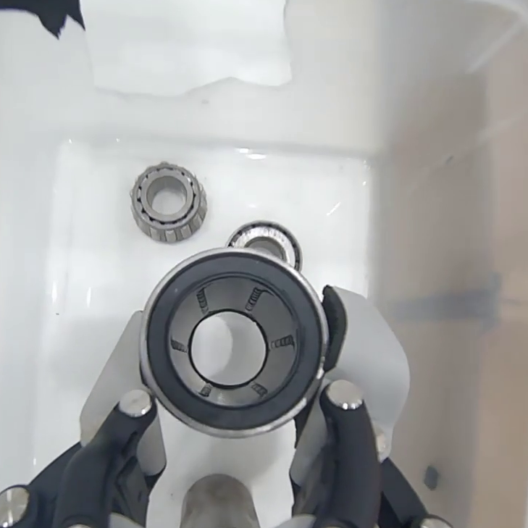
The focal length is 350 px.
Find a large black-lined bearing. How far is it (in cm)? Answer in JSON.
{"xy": [235, 327], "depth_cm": 18.0}
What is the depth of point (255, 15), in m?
0.106
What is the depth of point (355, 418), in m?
0.080
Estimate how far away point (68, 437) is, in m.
0.175
